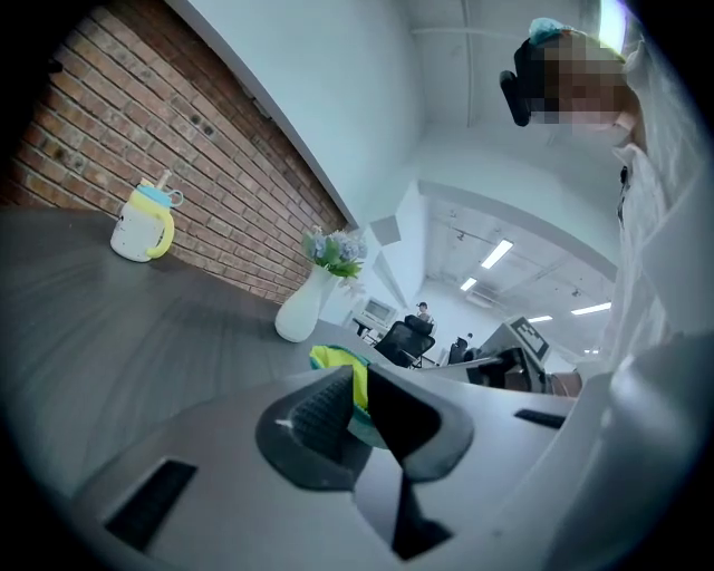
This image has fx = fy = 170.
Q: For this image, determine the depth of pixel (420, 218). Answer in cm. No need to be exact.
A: Its depth is about 263 centimeters.
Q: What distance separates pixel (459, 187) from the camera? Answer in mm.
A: It's roughly 1205 millimeters from the lens.
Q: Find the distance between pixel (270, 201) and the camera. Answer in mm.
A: 754 millimeters from the camera.
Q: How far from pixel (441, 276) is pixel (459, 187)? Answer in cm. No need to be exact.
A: 463 centimeters or so.
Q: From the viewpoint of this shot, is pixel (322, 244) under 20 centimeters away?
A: no
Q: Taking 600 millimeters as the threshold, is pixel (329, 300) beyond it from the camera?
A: yes
